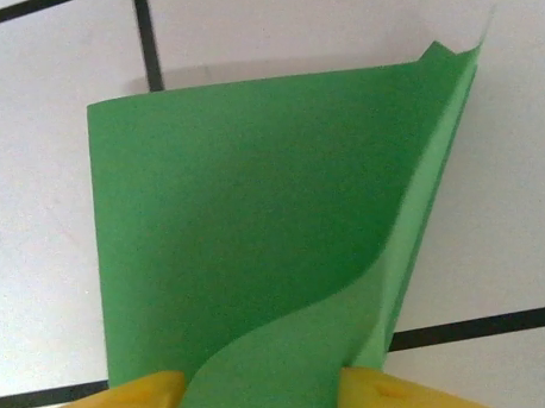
Query: By how much does the camera's distance to pixel (x=57, y=286) exceed its distance to pixel (x=387, y=394)?
Result: 3.6 cm
Query: Determine whether pixel (x=190, y=312) is located at a distance greater than 23 cm from the camera. Reply YES or NO.
Result: NO
Query: What's the distance to the green paper at (x=251, y=231) from the camera position?
Result: 10.4 cm
Query: camera to pixel (x=150, y=130) distance pls
Result: 11.0 cm
Query: 16 cm: is pixel (x=196, y=205) farther than that from the camera? Reply YES or NO.
Result: NO
Query: Distance from pixel (x=387, y=394) to the green paper at (x=251, y=231)?
Result: 4.4 cm
Query: how far between pixel (x=101, y=264) and pixel (x=190, y=312)
Result: 2.6 cm
